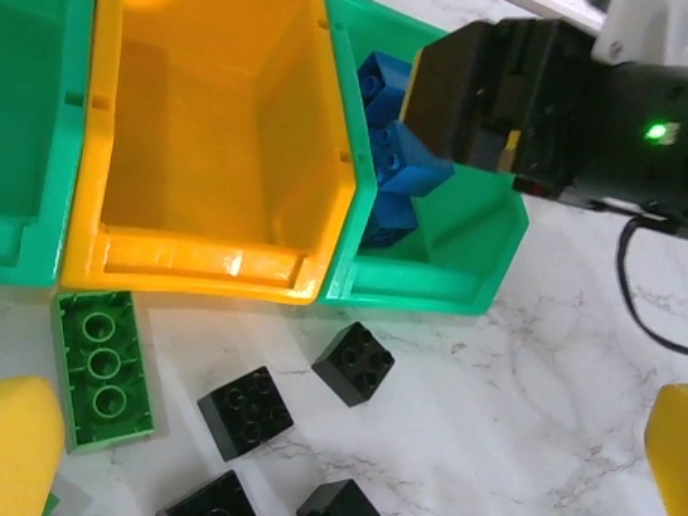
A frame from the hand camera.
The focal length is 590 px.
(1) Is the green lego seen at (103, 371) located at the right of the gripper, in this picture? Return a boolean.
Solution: false
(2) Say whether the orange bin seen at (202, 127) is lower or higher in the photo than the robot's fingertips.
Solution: higher
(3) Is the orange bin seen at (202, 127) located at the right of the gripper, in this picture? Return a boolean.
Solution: false
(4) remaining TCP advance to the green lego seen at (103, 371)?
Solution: 11.5 cm
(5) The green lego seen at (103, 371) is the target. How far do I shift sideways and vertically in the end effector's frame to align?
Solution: left: 10.7 cm / down: 10.2 cm
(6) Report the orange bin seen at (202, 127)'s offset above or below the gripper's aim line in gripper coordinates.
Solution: down: 4.6 cm
